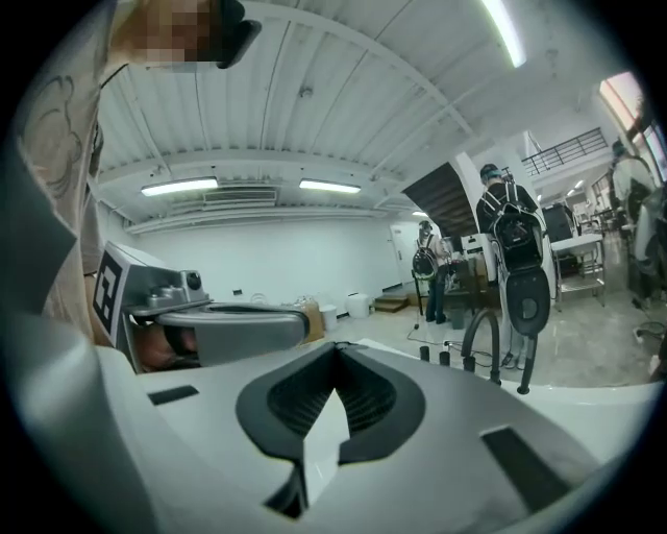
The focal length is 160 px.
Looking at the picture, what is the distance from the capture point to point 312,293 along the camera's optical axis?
342.4 cm

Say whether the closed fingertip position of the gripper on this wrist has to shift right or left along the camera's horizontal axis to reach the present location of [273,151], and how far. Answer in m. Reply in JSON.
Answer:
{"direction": "left", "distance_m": 0.829}

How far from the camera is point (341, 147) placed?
2.042m

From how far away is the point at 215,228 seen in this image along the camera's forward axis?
276.3 cm

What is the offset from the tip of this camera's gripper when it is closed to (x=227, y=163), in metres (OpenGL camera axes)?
(-1.366, 1.350, -1.486)

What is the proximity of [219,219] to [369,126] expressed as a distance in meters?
3.169

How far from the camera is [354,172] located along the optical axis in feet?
8.062

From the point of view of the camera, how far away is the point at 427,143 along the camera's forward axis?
205.2cm

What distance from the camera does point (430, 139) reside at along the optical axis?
1946 millimetres

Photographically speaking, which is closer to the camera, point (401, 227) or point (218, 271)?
point (218, 271)

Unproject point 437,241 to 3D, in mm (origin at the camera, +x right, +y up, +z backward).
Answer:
(1518, 334, -2080)

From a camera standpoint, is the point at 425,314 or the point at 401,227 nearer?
the point at 425,314

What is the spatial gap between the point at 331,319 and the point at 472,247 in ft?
10.703

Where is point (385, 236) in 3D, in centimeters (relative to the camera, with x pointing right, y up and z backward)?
(155.0, 85.4, -466.5)

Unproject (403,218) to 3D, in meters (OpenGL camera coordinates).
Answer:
(2.450, 1.611, -5.194)

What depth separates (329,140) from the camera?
73.34 inches

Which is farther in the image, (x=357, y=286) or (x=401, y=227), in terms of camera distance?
(x=401, y=227)

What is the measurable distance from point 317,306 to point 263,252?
1617 mm

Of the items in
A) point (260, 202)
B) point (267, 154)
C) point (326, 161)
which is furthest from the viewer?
point (260, 202)

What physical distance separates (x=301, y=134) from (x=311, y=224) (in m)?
2.150

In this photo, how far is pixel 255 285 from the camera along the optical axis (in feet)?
9.740

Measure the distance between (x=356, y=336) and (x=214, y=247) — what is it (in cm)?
319.5

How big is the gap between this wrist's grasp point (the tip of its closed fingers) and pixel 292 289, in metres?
3.312

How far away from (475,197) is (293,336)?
339.8cm

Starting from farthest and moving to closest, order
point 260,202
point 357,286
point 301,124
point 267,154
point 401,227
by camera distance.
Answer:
1. point 401,227
2. point 357,286
3. point 260,202
4. point 267,154
5. point 301,124

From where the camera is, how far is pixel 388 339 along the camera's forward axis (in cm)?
210.6

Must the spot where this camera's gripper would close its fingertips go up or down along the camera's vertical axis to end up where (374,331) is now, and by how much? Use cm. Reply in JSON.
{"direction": "down", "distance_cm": 108.0}
